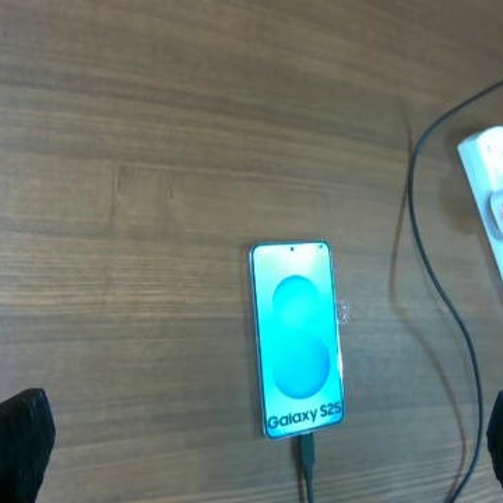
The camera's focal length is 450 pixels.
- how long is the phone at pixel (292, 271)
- 14.5 centimeters
